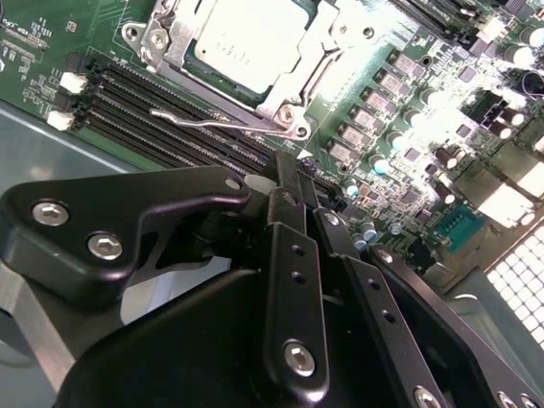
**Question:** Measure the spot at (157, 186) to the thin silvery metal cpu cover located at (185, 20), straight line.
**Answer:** 0.103 m

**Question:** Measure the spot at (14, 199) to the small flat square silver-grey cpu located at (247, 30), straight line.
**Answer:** 0.128 m

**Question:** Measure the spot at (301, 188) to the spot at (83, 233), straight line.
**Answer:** 0.083 m

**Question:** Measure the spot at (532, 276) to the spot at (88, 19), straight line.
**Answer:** 0.238 m

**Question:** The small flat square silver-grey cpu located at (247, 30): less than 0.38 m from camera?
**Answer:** Yes

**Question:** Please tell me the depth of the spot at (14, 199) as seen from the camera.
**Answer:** 0.070 m

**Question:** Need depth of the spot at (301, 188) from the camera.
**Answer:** 0.139 m

